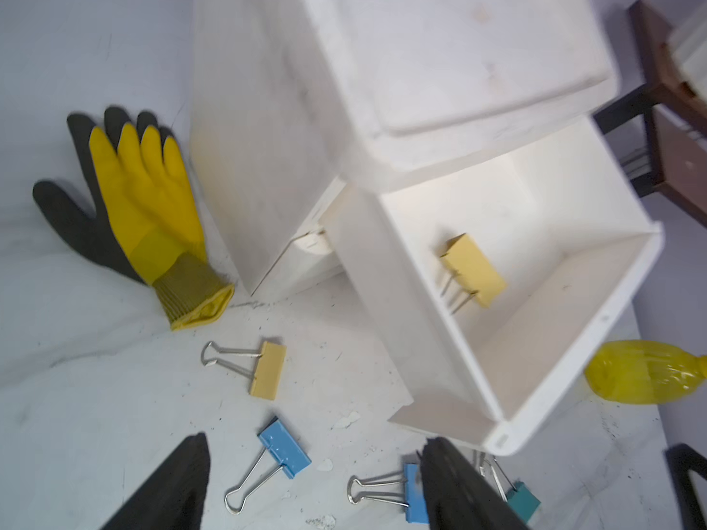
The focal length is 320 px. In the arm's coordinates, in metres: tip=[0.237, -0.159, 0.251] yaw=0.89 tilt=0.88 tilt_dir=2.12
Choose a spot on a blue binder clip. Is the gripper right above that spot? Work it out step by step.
Blue binder clip: pixel (281, 445)
Where the gripper would land: (222, 414)
Gap right in the picture ≈ 0.057 m
Gap up in the picture ≈ -0.027 m
Picture right, in the arm's axes = (cos(yaw), sin(yaw)) = (cos(0.89), sin(0.89)) = (0.629, 0.777)
Picture up, in the arm's axes = (-sin(yaw), cos(yaw)) = (-0.777, 0.629)
Move = gap right * picture right + gap up * picture up = 0.057 * (0.629, 0.777) + (-0.027) * (-0.777, 0.629) = (0.057, 0.027) m
Goal = tip + move = (0.237, -0.159) + (0.057, 0.027) = (0.294, -0.132) m
Length of the move = sqrt(0.057^2 + 0.027^2) = 0.063 m
Lined up (within 0.02 m)? 0.063 >= 0.02, so no
